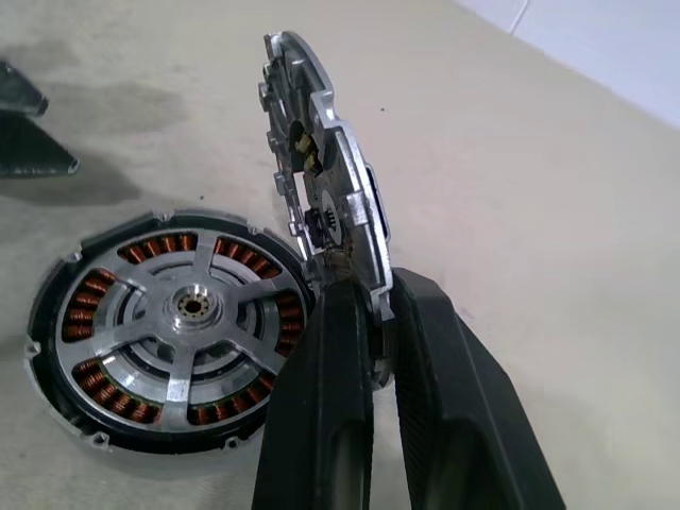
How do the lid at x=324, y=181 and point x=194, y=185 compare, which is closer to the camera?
The lid at x=324, y=181.
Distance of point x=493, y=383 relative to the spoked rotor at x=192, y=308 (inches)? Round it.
5 inches.
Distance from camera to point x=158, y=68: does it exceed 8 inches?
Yes.
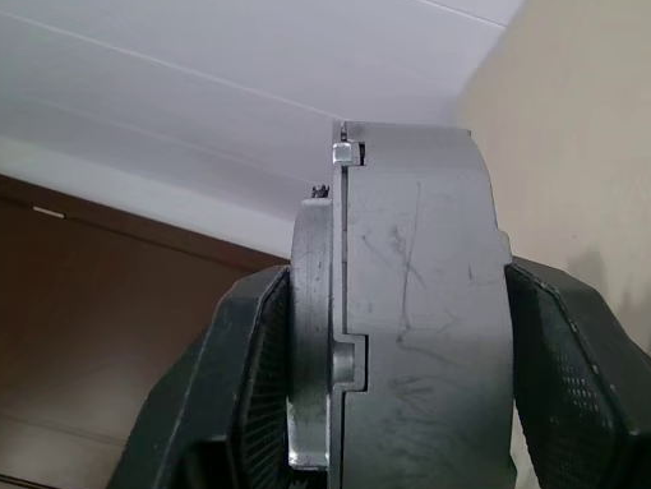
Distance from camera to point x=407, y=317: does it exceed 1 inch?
Yes.
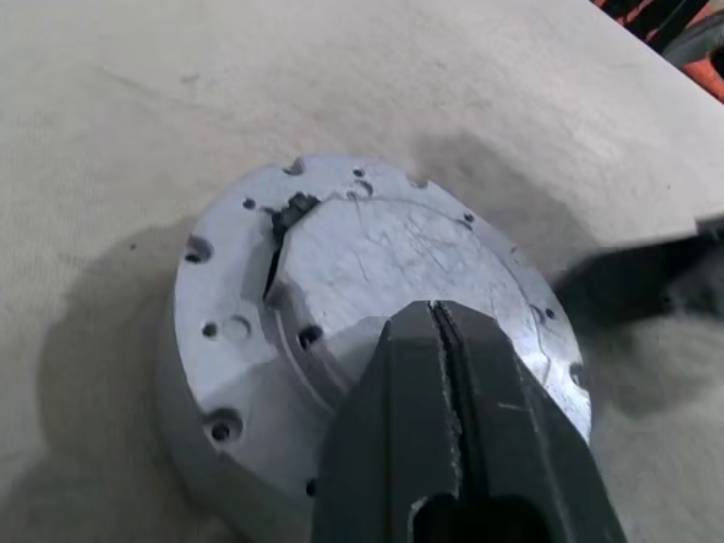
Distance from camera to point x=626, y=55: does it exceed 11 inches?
Yes.
